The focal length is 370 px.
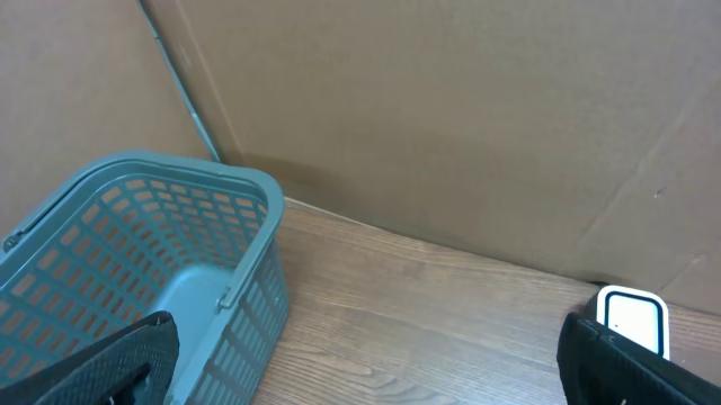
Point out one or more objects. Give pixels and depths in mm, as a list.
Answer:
- basket (148, 259): 598 mm

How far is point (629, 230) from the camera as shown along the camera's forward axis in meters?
0.520

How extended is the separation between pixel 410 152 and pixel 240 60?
31.1 cm

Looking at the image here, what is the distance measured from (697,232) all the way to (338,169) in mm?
542

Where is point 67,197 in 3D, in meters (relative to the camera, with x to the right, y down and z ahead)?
(-0.375, -0.008, 0.459)

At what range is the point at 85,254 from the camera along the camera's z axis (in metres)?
0.491

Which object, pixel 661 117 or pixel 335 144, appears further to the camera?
pixel 335 144

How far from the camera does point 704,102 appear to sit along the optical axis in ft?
1.196

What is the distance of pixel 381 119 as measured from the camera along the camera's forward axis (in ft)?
1.823

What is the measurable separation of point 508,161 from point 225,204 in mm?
399

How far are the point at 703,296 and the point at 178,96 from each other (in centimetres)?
98.2

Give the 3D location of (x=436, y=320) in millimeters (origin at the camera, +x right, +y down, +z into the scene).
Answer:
(124, 194, 609)

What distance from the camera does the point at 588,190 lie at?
19.63 inches

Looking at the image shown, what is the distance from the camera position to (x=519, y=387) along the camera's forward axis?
0.535 metres

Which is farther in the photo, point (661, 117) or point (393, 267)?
point (393, 267)

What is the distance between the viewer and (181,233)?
0.604 meters

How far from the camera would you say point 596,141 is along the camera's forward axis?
1.445ft

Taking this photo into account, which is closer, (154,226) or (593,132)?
(593,132)
